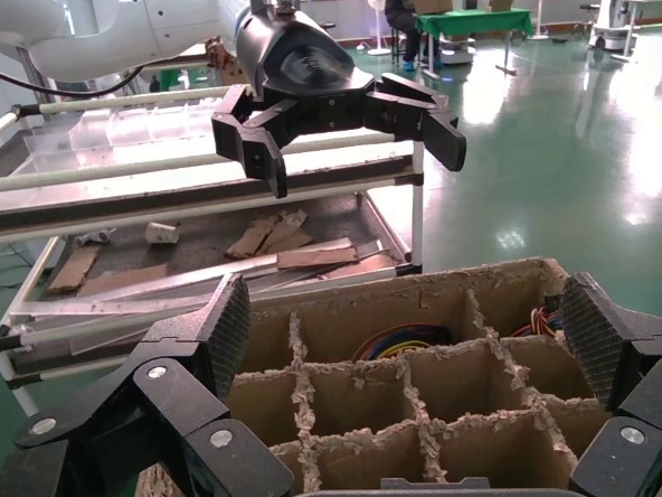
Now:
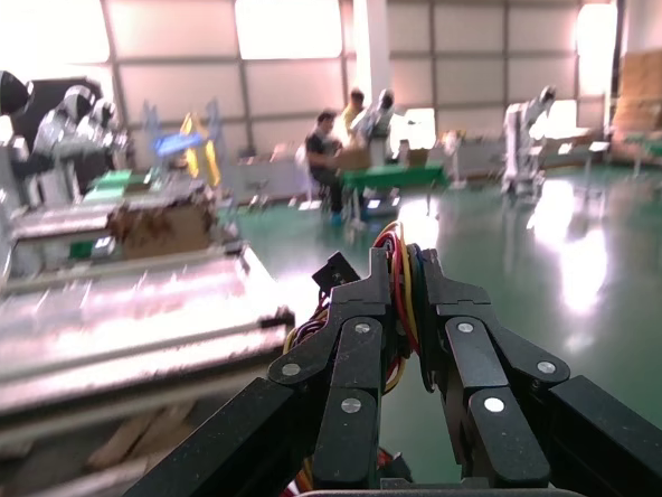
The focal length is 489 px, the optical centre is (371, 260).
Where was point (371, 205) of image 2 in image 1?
[446, 54]
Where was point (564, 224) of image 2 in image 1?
[651, 86]
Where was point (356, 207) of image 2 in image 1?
[429, 55]
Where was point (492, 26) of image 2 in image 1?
out of view
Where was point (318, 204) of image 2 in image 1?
[388, 50]
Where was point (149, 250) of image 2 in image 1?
[245, 80]
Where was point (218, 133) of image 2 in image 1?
out of view
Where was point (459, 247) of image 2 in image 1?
[531, 106]
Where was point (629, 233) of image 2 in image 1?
out of view
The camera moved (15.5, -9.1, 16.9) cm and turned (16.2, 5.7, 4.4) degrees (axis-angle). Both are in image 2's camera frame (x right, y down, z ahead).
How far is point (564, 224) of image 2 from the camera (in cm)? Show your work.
Same point in image 1: (651, 86)
Lens distortion: small
With the camera's turn undone = (651, 86) rotated by (-16.2, -5.7, -4.4) degrees = (568, 219)
Disparity in y = 219 - 224 = -5 px, too small to triangulate
Depth by eye ≈ 526.3 cm
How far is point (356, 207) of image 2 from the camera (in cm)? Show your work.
Same point in image 1: (429, 55)
Lens distortion: small
With the camera's turn undone = (429, 55) rotated by (-16.2, -5.7, -4.4) degrees = (368, 203)
Disparity in x = 368 - 356 = 12 px
Pixels from centre = 368 - 371 = -3 px
Depth = (focal length * move right - pixels from centre * move ahead) / disparity = (489 * 15.5 - (-3) * 16.9) / 12 = (7579.5 - (-50.7)) / 12 = 7630.2 / 12 = 635.9 cm
